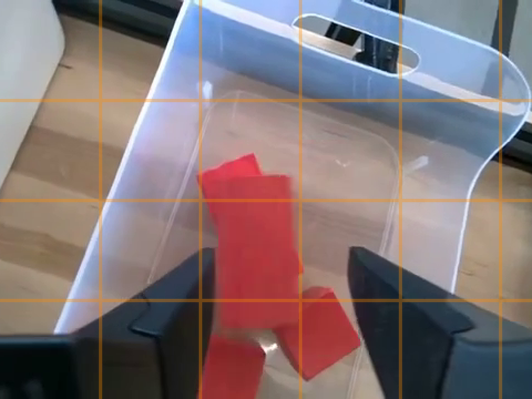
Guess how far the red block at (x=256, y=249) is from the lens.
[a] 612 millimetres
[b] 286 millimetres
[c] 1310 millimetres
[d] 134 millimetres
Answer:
d
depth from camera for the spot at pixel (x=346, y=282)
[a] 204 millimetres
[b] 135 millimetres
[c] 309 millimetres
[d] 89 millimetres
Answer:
a
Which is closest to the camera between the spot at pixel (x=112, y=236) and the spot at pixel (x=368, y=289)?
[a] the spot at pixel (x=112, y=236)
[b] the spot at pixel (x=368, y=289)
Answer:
b
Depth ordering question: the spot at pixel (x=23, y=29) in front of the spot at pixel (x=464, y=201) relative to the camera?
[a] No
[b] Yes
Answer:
b
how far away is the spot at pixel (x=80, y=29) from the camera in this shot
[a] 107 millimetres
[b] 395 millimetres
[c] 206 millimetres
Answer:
c
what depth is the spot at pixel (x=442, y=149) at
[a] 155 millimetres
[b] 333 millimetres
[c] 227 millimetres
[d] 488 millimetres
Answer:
c
